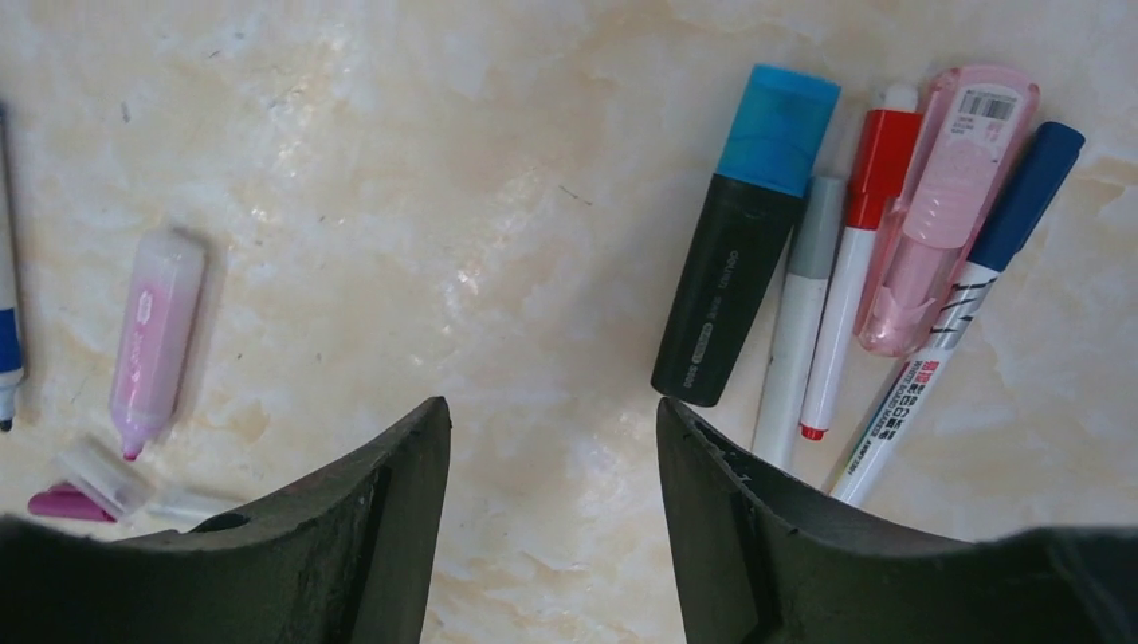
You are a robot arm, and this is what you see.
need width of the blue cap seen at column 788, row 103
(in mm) 25 millimetres
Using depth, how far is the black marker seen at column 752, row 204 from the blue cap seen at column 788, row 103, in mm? 29 millimetres
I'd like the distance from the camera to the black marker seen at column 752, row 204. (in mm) 170 millimetres
